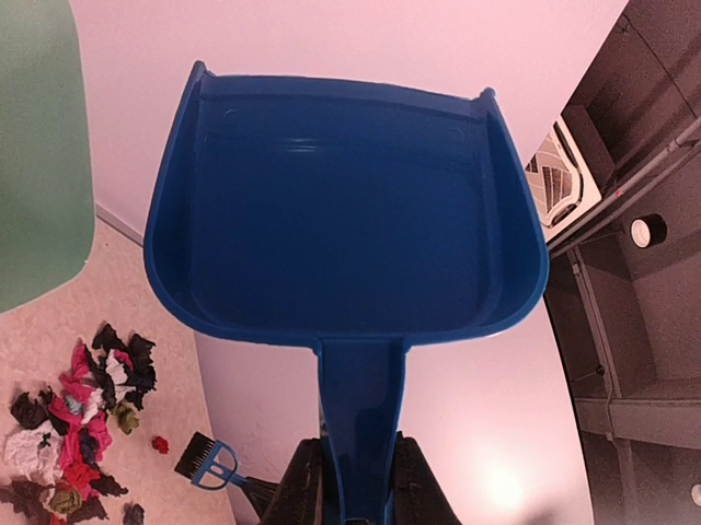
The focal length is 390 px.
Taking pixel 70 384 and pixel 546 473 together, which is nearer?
pixel 70 384

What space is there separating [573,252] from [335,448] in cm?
348.1

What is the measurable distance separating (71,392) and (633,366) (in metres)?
3.637

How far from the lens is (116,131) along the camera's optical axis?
45.5 cm

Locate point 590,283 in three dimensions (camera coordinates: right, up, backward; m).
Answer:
(2.013, -0.173, -2.832)

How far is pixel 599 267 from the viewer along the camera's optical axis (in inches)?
112.90

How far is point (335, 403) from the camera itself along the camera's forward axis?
0.083 metres

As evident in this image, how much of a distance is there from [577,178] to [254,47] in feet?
8.159

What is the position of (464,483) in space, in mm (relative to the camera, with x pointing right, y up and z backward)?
(291, -567, -854)

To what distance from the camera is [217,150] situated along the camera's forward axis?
0.397 feet

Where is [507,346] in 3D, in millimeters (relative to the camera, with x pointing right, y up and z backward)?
(413, -220, -954)

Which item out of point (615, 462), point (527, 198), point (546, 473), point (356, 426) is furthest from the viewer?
point (615, 462)

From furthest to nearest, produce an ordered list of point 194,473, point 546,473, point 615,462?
point 615,462
point 546,473
point 194,473

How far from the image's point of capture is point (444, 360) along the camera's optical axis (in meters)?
0.951

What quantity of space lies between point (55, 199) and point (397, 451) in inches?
9.13

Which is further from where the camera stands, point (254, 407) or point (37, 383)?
point (254, 407)

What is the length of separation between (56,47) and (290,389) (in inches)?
35.36

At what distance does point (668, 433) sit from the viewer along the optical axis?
1968mm

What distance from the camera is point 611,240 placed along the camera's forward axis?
292.7cm

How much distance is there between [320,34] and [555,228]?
8.987 ft

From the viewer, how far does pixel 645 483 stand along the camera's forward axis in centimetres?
236.5

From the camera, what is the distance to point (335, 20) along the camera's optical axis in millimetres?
397

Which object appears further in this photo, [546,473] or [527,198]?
[546,473]
